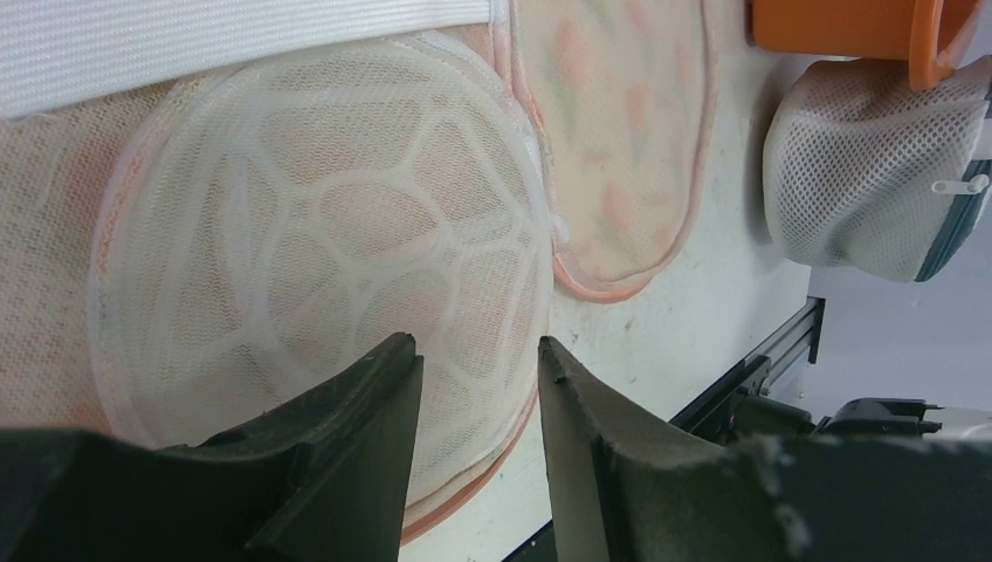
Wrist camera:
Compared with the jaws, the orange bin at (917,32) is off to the right.
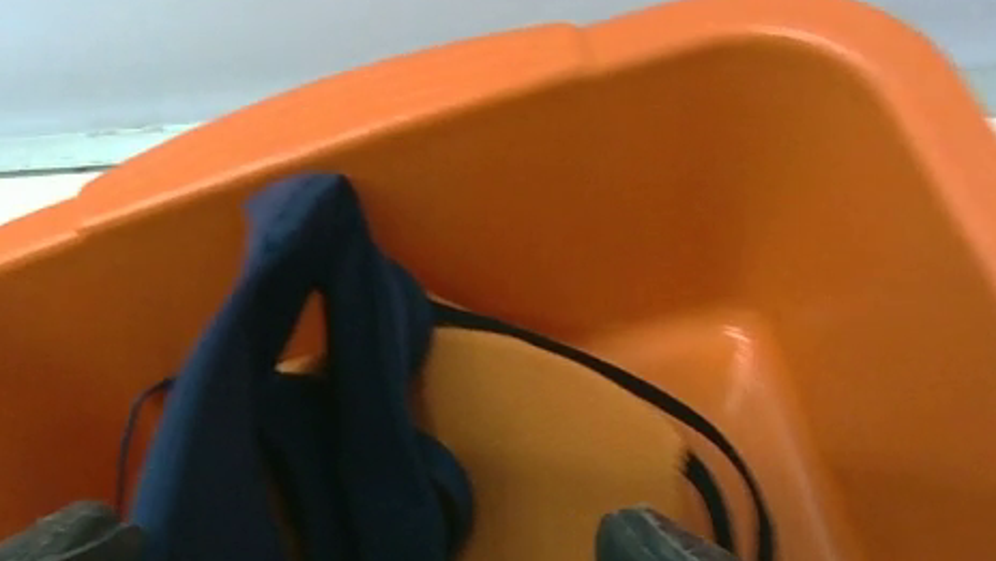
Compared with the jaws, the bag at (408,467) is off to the right.
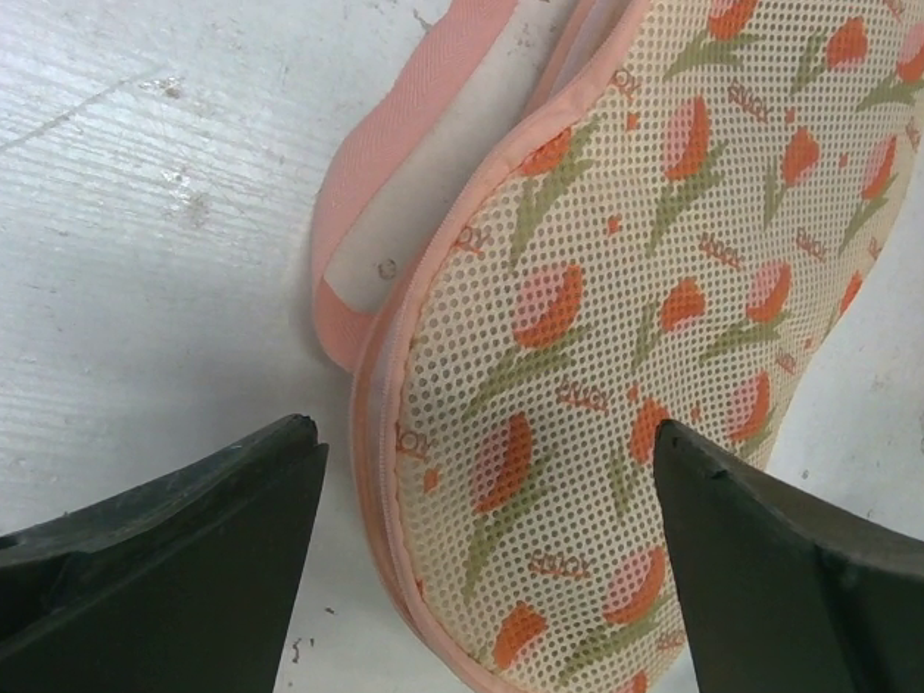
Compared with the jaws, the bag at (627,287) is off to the right.
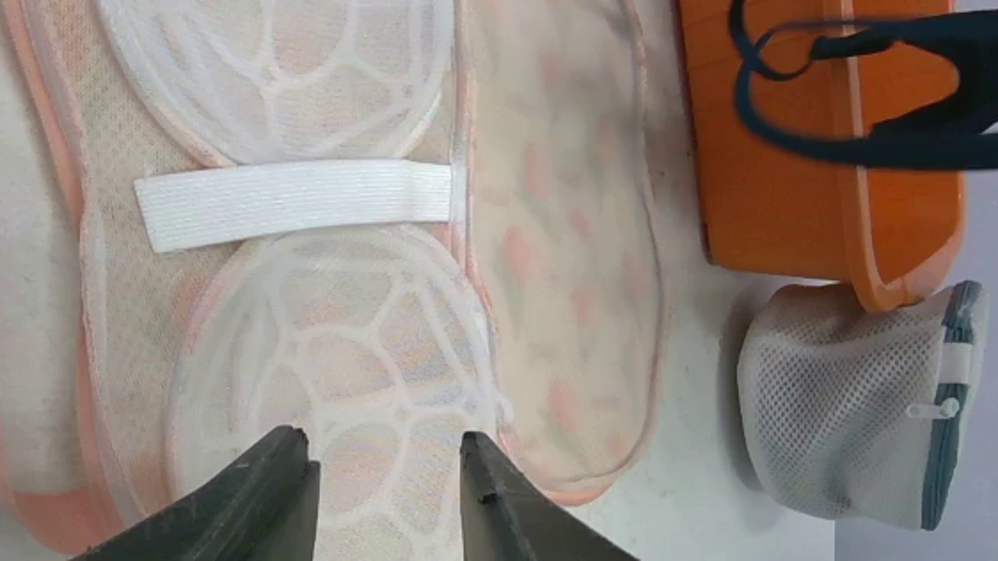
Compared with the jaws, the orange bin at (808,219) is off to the right.
